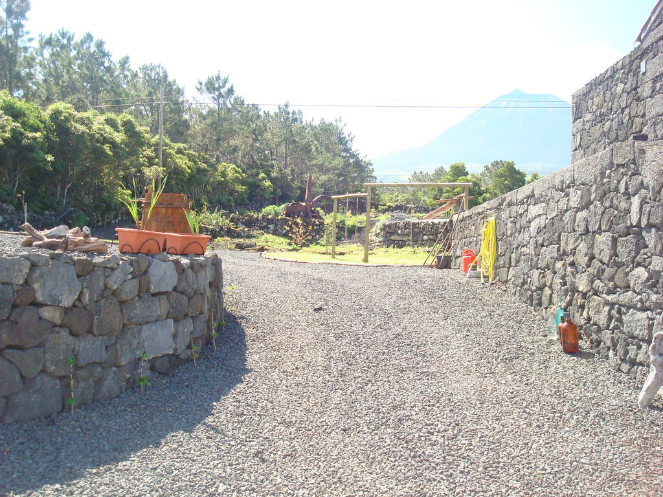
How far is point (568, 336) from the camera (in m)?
5.070
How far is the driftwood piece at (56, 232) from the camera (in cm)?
415.2
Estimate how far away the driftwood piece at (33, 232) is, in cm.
407.4
